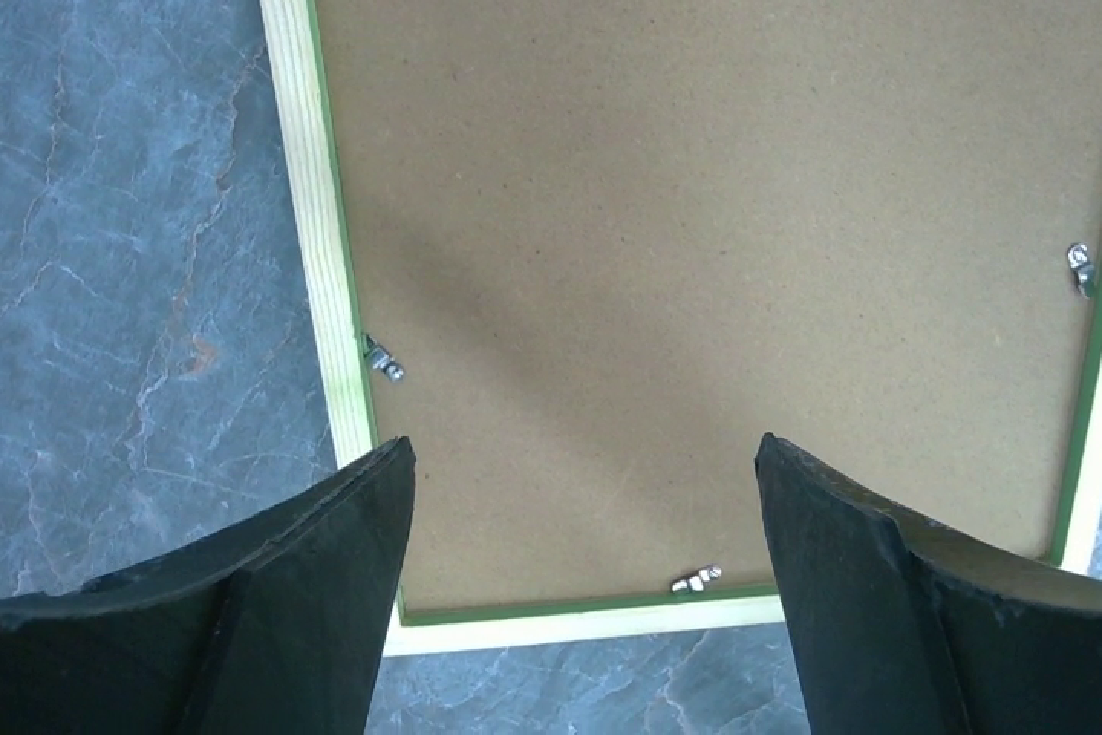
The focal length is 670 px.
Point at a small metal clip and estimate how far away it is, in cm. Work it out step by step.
Position in the image: (1078, 256)
Opposite edges: (1074, 246), (1093, 294)
Size in the image = sqrt((1093 - 1074)^2 + (294 - 246)^2) = 52 px
Physical size ≈ 2.3 cm
Depth = focal length * physical size / size in the image = 670 * 2.3 / 52 = 29.6 cm
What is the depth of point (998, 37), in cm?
25.0
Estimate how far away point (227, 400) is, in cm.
27.2
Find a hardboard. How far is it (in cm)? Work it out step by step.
Position in the image: (717, 213)
Opposite edges: (360, 305), (1090, 305)
Size in the image = 1090 - 360 = 730 px
Physical size ≈ 30.8 cm
Depth = focal length * physical size / size in the image = 670 * 30.8 / 730 = 28.3 cm
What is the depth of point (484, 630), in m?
0.304
